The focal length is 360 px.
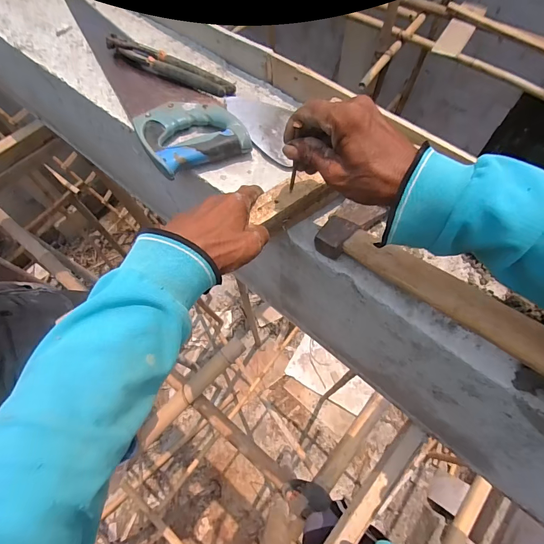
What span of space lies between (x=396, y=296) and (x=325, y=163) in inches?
7.19

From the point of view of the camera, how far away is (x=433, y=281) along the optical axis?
1.203ft

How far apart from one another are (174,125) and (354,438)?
1.19 meters

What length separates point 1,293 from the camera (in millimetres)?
733

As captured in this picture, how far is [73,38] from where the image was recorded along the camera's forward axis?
0.60m

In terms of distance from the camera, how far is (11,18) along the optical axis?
2.068 ft

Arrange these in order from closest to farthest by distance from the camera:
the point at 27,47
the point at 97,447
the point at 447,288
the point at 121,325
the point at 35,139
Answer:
the point at 97,447 < the point at 121,325 < the point at 447,288 < the point at 27,47 < the point at 35,139

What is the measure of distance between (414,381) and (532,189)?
1.069ft

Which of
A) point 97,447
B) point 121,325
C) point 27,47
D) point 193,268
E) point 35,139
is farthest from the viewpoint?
point 35,139

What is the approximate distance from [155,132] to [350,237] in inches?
11.81

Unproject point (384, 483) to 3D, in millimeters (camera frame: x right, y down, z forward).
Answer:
(197, 371, 628)

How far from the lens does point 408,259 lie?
14.98 inches

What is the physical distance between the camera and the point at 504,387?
1.176 ft

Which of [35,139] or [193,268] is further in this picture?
[35,139]

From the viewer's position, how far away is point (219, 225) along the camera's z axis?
32.5 cm

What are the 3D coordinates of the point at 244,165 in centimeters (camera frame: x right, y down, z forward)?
(-3.7, -14.4, 48.4)

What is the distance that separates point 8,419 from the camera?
0.657 ft

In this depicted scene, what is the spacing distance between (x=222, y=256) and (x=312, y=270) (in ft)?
0.59

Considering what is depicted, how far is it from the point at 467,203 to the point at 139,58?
526 mm

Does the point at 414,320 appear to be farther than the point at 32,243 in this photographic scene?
No

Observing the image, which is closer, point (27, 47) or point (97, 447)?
point (97, 447)

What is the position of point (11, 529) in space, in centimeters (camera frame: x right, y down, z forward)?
(-12.5, 12.3, 17.1)

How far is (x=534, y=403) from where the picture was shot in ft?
1.15
